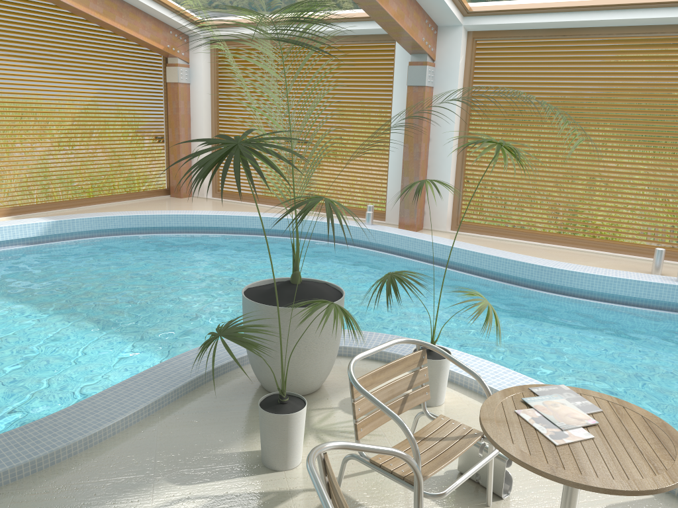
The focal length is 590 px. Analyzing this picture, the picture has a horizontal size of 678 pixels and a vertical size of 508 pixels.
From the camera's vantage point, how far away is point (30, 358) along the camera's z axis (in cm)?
476

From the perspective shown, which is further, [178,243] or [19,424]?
[178,243]

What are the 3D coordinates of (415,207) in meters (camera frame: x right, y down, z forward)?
(1.18, -0.72, 9.06)

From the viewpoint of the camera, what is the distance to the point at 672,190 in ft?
49.9

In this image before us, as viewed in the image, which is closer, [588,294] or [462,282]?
[588,294]

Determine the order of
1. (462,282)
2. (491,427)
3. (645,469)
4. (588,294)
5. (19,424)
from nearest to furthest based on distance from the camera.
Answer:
(645,469) → (491,427) → (19,424) → (588,294) → (462,282)

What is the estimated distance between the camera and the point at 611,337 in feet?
18.8

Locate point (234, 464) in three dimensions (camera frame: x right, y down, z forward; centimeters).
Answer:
(-54, 108, 301)

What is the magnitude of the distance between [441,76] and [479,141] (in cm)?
590

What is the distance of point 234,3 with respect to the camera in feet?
52.1

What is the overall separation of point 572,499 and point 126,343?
403cm

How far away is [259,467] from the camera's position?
9.83 feet

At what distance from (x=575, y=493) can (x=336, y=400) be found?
72.0 inches

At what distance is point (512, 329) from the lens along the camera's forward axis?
19.2ft

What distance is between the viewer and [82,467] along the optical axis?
9.65 ft

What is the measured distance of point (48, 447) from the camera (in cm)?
296

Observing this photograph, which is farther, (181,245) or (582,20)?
(181,245)

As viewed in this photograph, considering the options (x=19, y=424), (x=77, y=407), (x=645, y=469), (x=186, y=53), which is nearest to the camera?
(x=645, y=469)

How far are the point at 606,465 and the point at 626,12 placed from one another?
7.24 metres

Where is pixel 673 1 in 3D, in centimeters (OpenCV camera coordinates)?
(402, -304, 706)

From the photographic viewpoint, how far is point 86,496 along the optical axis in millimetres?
2724

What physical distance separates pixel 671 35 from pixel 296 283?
652 cm

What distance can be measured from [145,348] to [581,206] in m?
13.9
